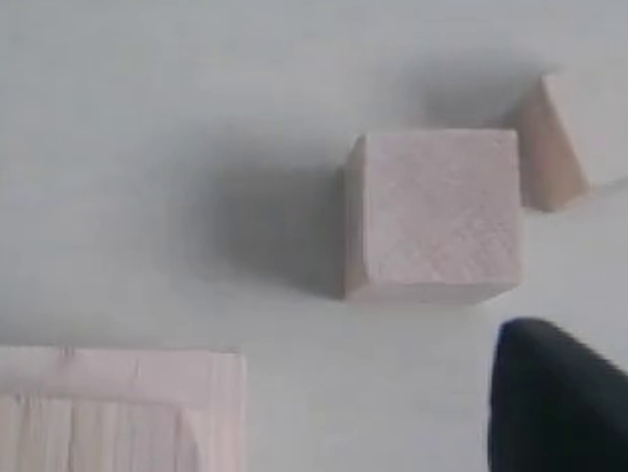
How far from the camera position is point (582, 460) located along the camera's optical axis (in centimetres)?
9.6

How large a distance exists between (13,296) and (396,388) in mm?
140

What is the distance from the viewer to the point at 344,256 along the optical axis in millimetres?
366

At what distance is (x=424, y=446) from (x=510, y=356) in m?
0.252

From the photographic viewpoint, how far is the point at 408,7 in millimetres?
386

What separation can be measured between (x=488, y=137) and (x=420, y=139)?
0.070 ft

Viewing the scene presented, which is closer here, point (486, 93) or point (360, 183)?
point (360, 183)

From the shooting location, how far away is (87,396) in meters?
0.272

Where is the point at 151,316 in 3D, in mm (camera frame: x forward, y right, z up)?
(356, -58, -29)

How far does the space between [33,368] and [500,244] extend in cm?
14.7

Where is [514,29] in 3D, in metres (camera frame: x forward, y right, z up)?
(0.389, 0.077, 0.080)

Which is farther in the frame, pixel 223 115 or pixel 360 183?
pixel 223 115

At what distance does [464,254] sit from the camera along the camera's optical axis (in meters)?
0.318

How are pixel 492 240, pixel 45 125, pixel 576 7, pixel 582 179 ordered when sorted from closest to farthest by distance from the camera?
pixel 492 240 < pixel 582 179 < pixel 45 125 < pixel 576 7

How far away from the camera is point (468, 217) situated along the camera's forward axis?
32.0 cm

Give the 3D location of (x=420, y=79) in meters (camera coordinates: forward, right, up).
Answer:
(0.381, 0.040, 0.060)

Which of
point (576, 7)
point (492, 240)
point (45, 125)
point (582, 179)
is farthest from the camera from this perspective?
point (576, 7)

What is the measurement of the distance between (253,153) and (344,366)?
0.083 metres

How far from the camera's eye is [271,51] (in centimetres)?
37.8

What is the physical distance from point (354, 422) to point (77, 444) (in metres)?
0.159

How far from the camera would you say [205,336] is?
35.6 centimetres

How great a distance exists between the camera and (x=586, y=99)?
0.343 metres

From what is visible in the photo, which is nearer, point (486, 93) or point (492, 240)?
point (492, 240)
